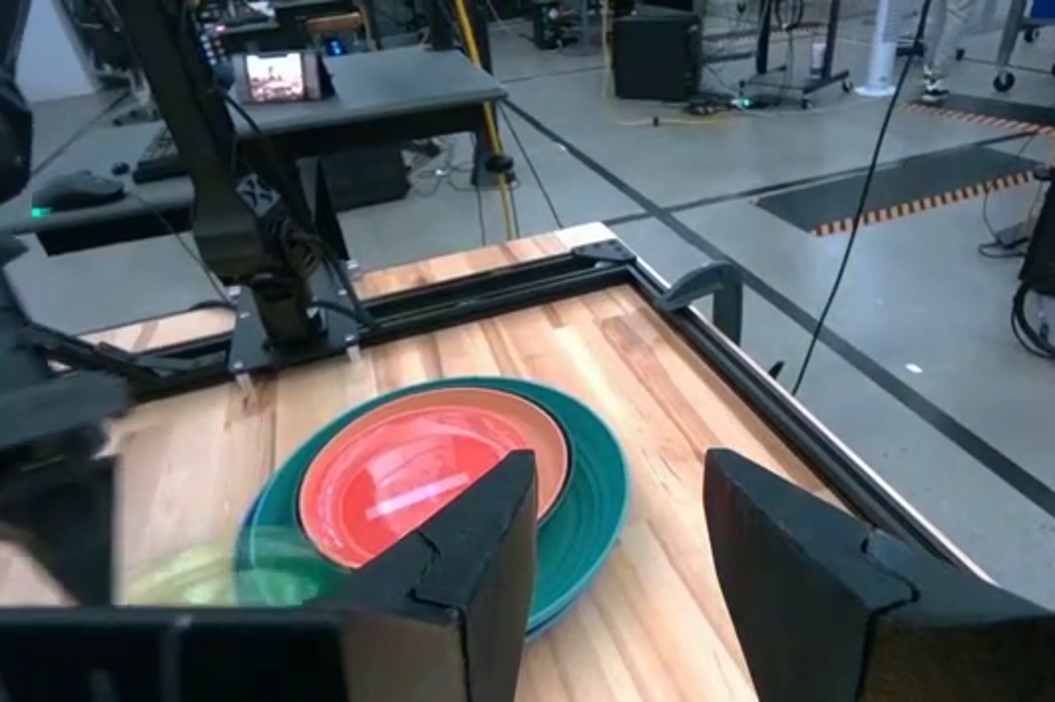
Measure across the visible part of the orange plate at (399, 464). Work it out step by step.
Actual size ≈ 18.6 cm
Edges: (298, 502), (562, 435)
Size in pixels = √((562 − 298)² + (502 − 435)²) = 272 px
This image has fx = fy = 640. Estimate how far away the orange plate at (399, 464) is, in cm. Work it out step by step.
Depth = focal length × actual size / size in pixels = 640 × 18.6 / 272 = 43.8 cm
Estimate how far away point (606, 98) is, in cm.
449.1
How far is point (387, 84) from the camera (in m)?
1.053
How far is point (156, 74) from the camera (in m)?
0.471
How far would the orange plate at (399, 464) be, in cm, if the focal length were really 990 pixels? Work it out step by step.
Depth = focal length × actual size / size in pixels = 990 × 18.6 / 272 = 67.7 cm
